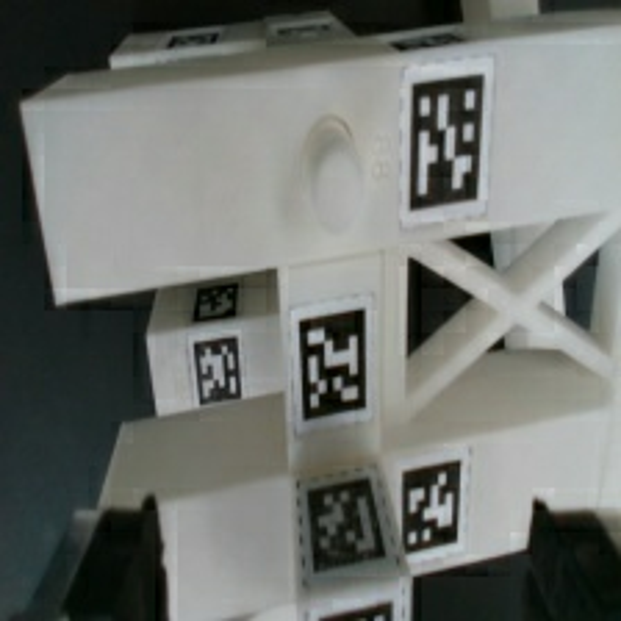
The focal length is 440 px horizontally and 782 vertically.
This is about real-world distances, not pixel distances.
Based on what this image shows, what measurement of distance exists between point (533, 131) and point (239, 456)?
10.5 centimetres

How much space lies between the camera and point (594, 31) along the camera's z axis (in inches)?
4.64

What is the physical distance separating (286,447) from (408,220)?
5.9 centimetres

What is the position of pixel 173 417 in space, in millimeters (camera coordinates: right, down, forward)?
(-52, 23, 161)

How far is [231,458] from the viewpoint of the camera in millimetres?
145

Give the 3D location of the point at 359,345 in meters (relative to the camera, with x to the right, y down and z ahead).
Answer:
(0.013, 0.007, 0.133)

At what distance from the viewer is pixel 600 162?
0.414 feet

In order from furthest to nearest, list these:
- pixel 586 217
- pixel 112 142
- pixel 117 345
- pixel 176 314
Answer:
pixel 117 345 > pixel 176 314 > pixel 586 217 > pixel 112 142

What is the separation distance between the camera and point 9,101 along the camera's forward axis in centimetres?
19.6

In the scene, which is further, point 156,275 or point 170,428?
point 170,428

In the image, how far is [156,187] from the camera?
0.113 metres

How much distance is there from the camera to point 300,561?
0.394 feet

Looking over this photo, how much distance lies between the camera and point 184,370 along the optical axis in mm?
204

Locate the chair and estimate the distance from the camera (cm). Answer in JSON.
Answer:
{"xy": [278, 195], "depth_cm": 11.7}

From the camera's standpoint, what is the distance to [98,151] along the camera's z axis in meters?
0.109

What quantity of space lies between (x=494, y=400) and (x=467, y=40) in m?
0.072

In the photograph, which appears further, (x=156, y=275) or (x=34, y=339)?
(x=34, y=339)

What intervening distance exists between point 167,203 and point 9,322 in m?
0.157
